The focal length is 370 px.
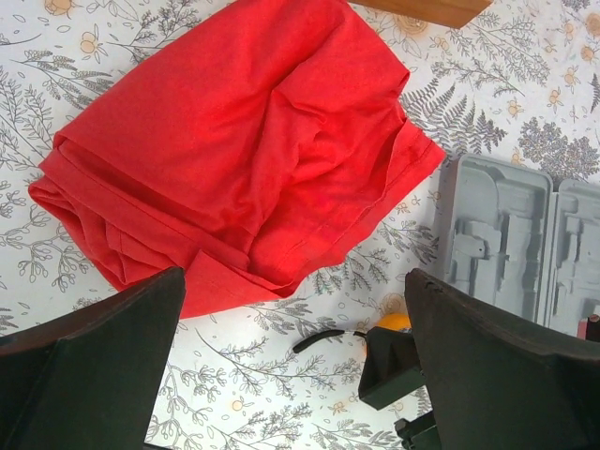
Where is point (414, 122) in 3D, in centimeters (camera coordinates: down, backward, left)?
(-11.0, -37.0, -11.5)

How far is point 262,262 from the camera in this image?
0.307 metres

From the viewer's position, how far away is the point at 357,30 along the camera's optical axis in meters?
0.296

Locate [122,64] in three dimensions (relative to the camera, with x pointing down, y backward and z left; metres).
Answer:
(-0.139, -0.302, 0.150)

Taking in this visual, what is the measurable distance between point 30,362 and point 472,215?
1.271 feet

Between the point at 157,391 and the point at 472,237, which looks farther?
the point at 472,237

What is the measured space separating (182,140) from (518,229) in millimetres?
352

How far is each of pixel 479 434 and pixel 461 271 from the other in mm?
301

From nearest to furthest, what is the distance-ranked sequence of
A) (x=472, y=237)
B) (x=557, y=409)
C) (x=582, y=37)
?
(x=557, y=409)
(x=472, y=237)
(x=582, y=37)

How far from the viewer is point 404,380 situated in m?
0.245

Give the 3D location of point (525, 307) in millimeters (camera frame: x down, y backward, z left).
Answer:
(83, -387, -240)

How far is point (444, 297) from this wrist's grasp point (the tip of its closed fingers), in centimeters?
6.1

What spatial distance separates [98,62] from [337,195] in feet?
0.744

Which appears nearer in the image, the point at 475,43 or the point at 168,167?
the point at 168,167

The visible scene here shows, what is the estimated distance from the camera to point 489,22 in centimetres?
39.8

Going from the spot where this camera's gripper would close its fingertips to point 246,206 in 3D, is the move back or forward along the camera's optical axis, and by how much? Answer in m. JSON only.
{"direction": "forward", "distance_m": 0.137}

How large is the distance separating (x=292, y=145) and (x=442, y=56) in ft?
0.701

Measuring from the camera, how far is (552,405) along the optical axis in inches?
2.51

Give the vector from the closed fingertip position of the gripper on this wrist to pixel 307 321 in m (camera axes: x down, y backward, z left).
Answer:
(0.065, -0.187, -0.008)

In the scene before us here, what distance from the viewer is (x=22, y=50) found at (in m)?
0.284

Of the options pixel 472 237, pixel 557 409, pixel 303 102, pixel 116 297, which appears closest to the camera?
pixel 557 409

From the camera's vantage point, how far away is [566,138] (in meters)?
0.421

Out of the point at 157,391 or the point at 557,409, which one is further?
the point at 157,391

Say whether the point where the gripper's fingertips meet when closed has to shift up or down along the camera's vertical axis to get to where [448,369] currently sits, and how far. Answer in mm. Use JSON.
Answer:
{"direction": "down", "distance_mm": 23}

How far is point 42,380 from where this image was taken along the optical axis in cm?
6.7

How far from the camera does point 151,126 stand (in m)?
0.277

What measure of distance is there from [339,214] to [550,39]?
1.152 feet
